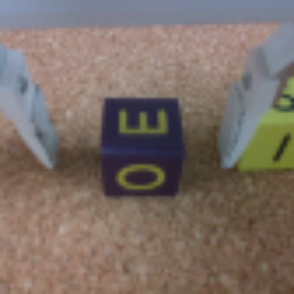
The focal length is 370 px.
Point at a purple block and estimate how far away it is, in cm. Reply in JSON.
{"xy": [141, 148], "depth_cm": 15.5}
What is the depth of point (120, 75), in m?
0.235
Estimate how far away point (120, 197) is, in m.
0.177
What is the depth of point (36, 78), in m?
0.229
